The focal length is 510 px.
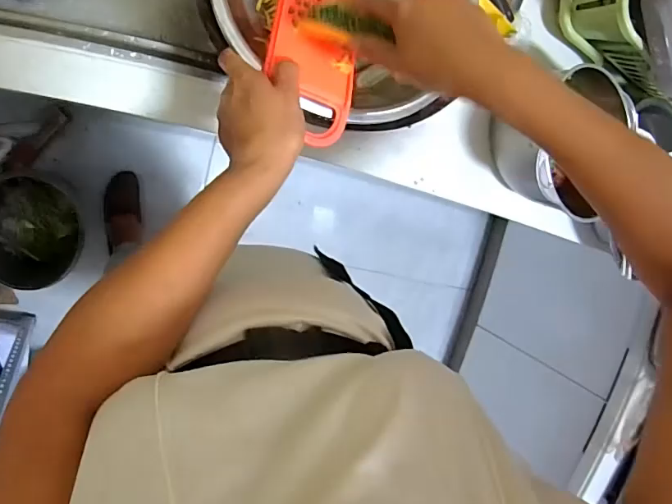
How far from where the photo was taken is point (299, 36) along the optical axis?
0.431 m

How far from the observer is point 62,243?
1.052 meters

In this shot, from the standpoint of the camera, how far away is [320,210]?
1414mm

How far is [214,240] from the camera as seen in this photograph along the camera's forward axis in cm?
34.7

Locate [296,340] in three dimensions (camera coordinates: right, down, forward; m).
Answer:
(-0.027, 0.062, 0.350)

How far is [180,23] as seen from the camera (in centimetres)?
67.9

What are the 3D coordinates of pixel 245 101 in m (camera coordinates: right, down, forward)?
(-0.069, -0.118, 0.378)

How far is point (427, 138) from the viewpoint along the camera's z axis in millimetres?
653

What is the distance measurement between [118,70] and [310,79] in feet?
0.726

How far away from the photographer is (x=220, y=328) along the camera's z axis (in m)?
0.347

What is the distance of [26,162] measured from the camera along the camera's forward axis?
1.012 m

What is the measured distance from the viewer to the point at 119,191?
46.97 inches

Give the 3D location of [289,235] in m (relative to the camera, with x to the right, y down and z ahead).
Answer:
(-0.131, -0.045, 1.413)

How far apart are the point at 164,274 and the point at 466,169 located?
497 millimetres
